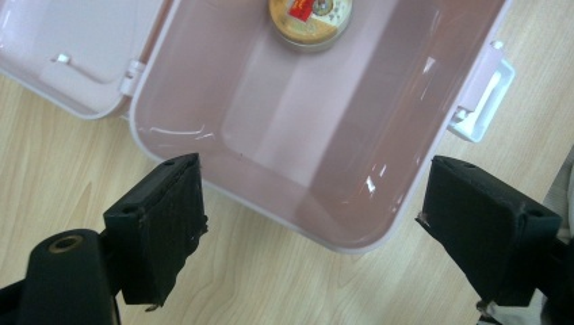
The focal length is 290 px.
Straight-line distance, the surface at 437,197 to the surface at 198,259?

10.4 inches

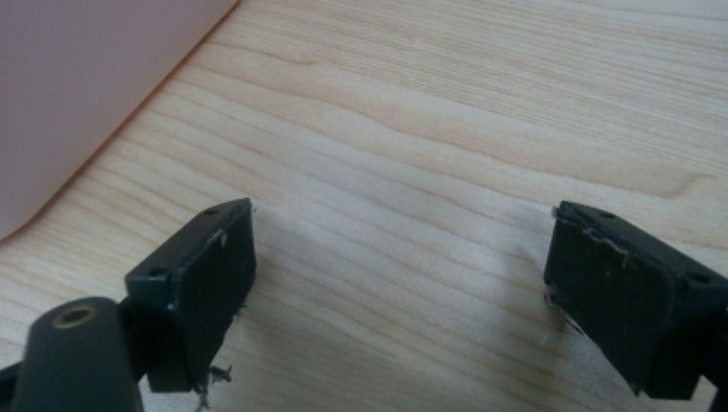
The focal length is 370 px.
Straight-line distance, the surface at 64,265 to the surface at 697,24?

6.7 inches

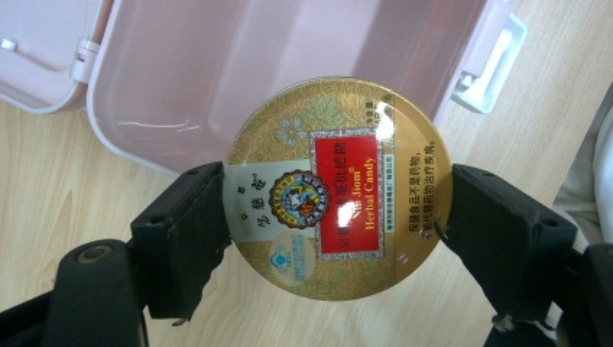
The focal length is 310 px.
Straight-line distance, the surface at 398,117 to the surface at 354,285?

2.0 inches

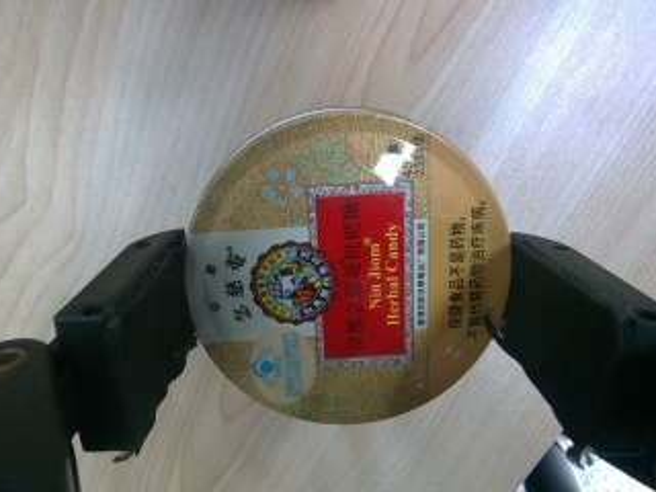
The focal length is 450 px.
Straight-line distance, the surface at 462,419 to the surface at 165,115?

6.8 inches

